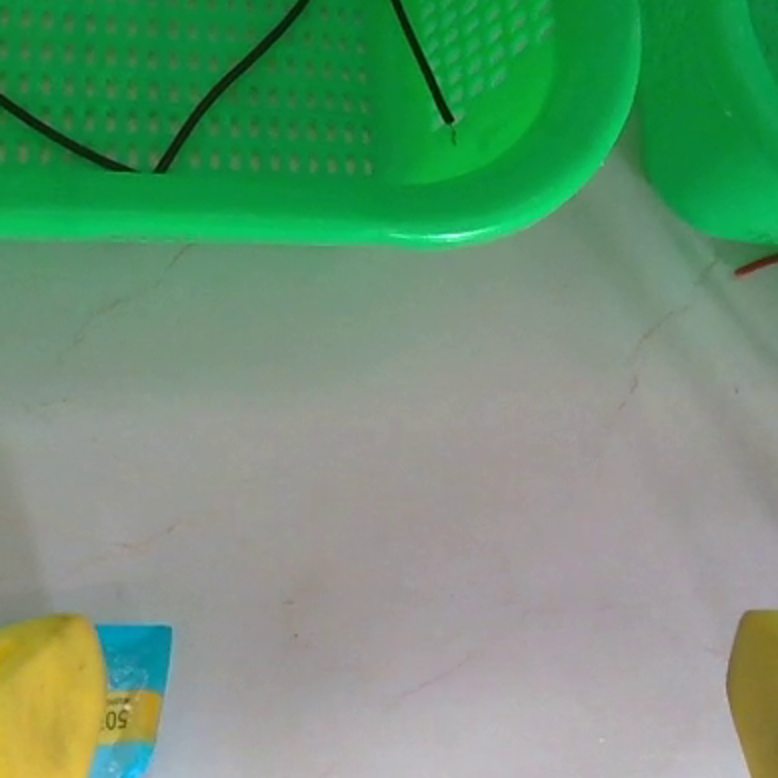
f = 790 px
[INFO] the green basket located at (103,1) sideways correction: 4 inches to the left
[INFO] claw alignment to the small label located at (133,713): 3 inches to the left / 4 inches down
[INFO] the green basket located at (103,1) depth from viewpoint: 10 inches
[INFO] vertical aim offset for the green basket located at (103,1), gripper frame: 3 inches up
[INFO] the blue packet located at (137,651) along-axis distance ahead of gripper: 3 inches
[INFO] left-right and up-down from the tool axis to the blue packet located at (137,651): 3 inches to the left / 4 inches down
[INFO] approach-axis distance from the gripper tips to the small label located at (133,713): 3 inches
